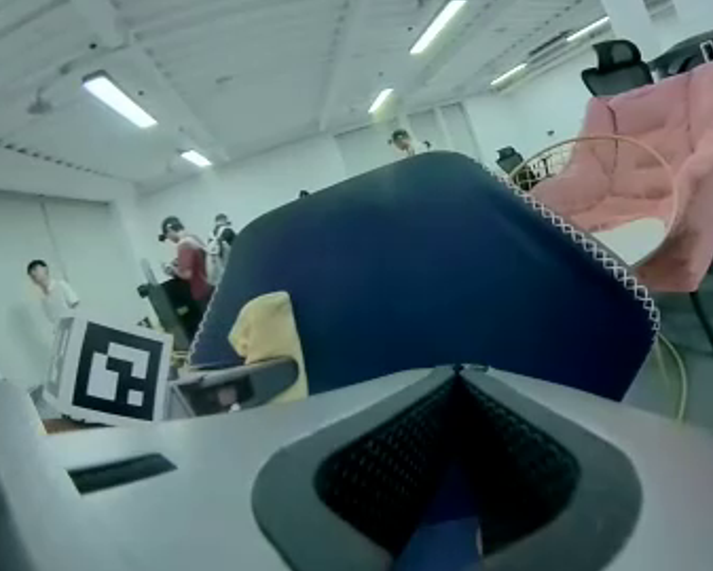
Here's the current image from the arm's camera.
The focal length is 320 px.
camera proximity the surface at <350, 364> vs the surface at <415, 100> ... surface at <350, 364>
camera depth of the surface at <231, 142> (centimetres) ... 478
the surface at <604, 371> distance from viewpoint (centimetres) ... 21
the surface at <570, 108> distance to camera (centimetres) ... 384
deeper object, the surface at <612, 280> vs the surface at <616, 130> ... surface at <616, 130>
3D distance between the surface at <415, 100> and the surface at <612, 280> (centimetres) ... 534
